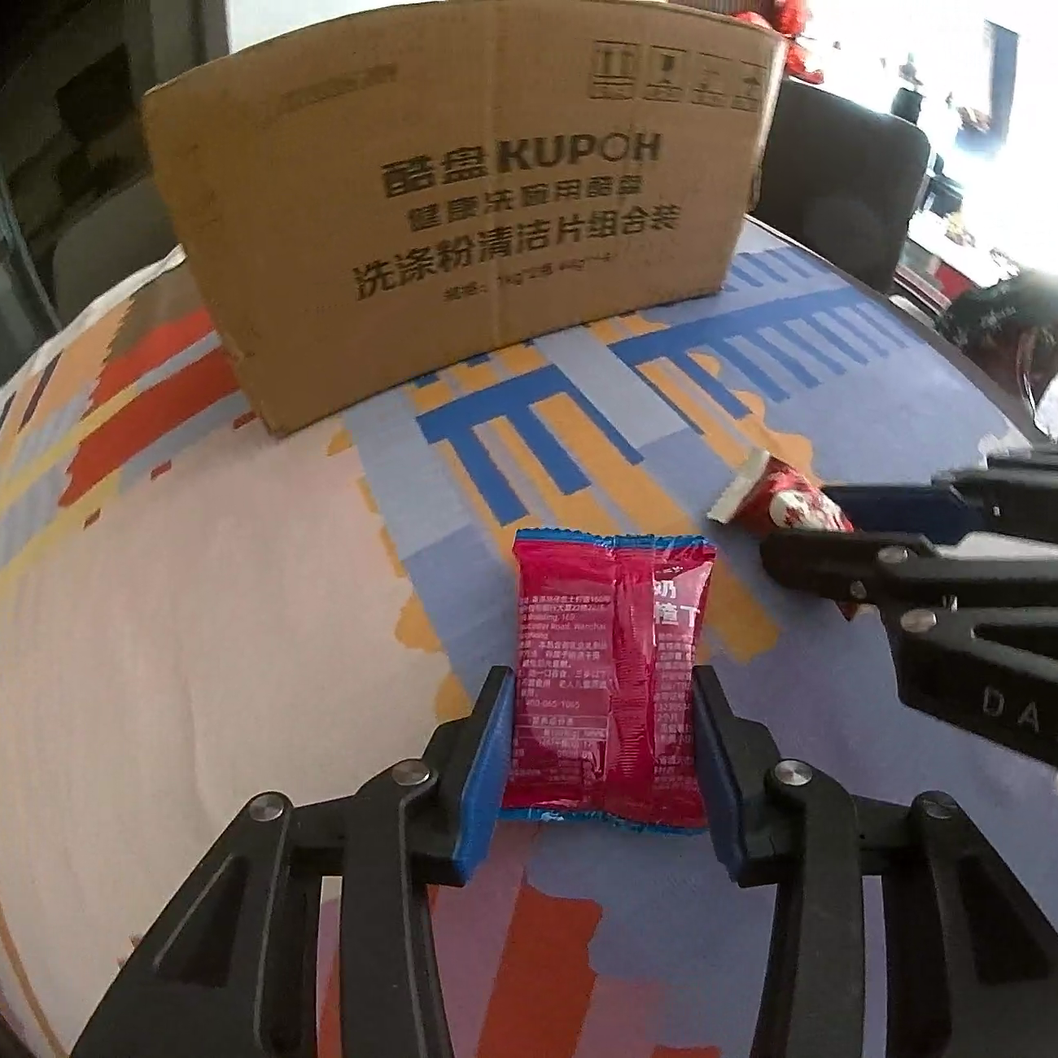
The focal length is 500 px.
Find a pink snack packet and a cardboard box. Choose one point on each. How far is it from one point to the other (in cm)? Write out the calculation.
Pink snack packet: pixel (608, 608), depth ~ 12.0 cm
Cardboard box: pixel (395, 192), depth ~ 11.6 cm
Gap in the image plane ~ 14.1 cm
Depth gap = 12.0 - 11.6 = 0.4 cm
Total distance = sqrt(gap in the image plane**2 + depth gap**2) = sqrt(14.1**2 + 0.4**2) = 14.1 cm
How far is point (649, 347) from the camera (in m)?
0.21
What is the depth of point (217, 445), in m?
0.17
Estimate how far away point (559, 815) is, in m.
0.10
